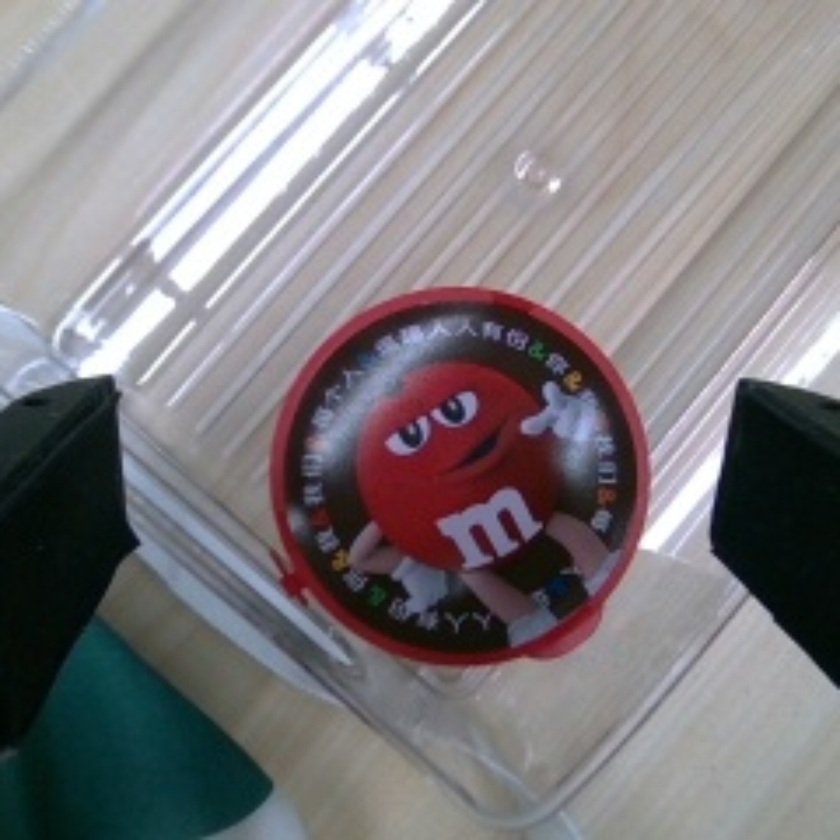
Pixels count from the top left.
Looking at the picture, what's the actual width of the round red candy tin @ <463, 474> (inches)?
~2.5 inches

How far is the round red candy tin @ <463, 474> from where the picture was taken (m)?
~0.128 metres

